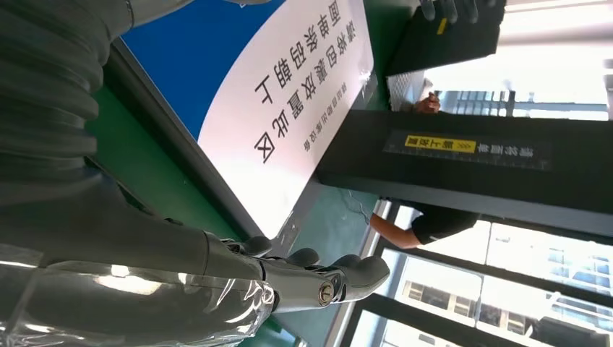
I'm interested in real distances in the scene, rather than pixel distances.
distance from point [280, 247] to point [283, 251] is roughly 13 mm
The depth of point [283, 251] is 463 mm.
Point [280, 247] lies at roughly 453 mm from the camera.
